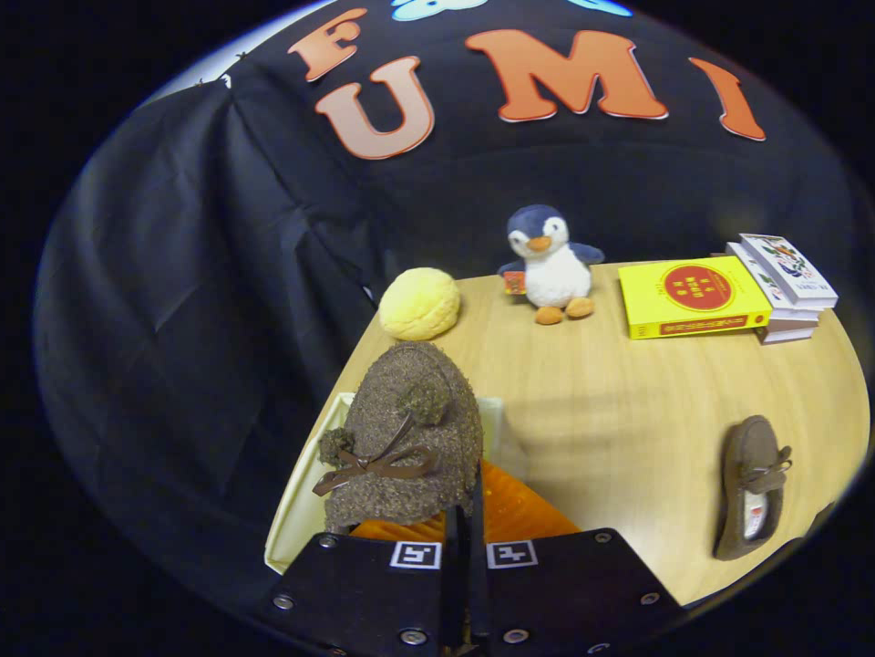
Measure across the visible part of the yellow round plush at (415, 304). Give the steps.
True span ≈ 15.3 cm
Edges: (380, 304), (460, 304)
Span in pixels = 460 - 380 = 80 px
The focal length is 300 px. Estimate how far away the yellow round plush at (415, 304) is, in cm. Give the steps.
Distance = focal length × true span / span in pixels = 300 × 15.3 / 80 = 57.4 cm
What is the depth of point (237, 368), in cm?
67.5
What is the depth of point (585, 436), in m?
0.356
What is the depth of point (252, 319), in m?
0.744
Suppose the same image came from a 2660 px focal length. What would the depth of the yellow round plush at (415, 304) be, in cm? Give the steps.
Distance = focal length × true span / span in pixels = 2660 × 15.3 / 80 = 508.7 cm
